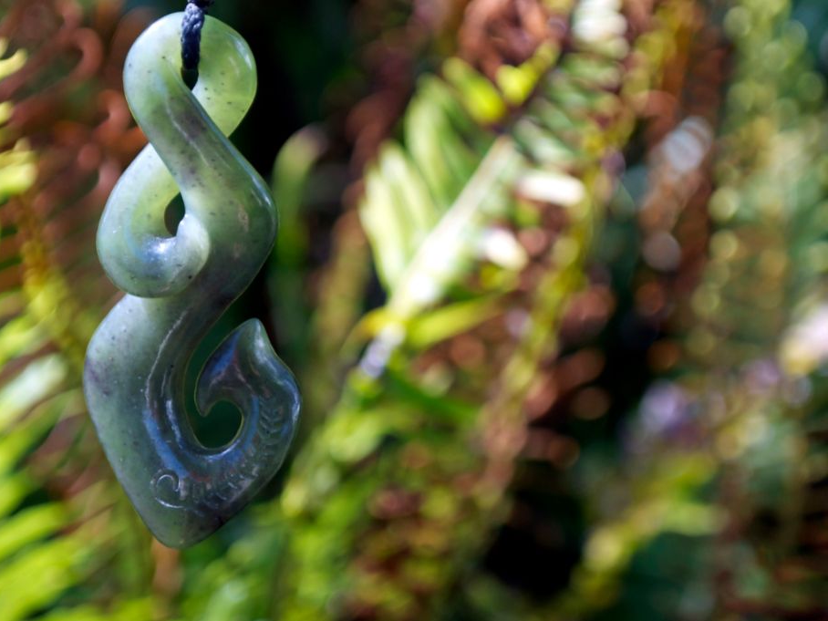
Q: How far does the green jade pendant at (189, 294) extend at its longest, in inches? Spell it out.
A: Three inches.
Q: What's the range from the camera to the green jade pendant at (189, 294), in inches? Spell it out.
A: Eight inches.
